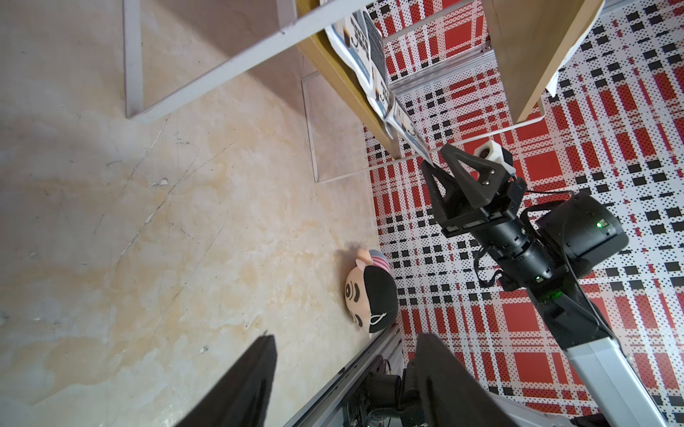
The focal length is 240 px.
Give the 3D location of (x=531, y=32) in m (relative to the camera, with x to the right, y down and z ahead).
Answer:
(0.190, -0.171, 0.246)

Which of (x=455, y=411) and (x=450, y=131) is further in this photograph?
(x=450, y=131)

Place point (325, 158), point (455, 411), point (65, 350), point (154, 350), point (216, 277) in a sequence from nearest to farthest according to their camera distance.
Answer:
point (455, 411) < point (65, 350) < point (154, 350) < point (216, 277) < point (325, 158)

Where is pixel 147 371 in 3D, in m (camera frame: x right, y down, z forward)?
(-0.144, 0.109, 0.174)

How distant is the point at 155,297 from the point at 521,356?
79.8 centimetres

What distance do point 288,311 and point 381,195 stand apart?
58.5cm

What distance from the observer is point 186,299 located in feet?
0.68

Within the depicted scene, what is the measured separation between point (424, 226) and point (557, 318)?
481 millimetres

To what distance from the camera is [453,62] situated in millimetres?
767

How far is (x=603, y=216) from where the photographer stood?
267 millimetres

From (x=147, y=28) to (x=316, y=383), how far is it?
43.3cm

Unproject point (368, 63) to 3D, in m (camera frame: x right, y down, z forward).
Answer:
(0.021, -0.124, 0.216)

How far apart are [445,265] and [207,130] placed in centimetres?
69.0

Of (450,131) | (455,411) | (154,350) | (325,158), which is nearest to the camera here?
(455,411)

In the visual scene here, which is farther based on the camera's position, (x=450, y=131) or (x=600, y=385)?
(x=450, y=131)

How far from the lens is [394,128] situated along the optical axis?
0.988ft

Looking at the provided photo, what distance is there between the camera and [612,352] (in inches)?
10.98

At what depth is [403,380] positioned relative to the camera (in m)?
0.44

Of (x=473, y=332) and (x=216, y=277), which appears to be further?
(x=473, y=332)

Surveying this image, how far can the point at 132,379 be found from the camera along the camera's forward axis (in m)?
0.17

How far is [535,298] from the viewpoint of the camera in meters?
0.31

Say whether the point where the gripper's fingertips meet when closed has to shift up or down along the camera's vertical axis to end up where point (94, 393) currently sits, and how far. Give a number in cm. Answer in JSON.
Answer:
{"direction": "down", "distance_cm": 5.6}

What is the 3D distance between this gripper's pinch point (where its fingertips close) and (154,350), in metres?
0.17

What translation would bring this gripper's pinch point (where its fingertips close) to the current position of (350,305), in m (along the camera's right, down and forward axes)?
(0.009, 0.112, 0.344)

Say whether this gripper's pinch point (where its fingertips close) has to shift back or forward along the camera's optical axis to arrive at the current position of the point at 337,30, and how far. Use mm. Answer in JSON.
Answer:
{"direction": "forward", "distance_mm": 62}

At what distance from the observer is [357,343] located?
0.48 meters

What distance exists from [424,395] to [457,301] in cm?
70.7
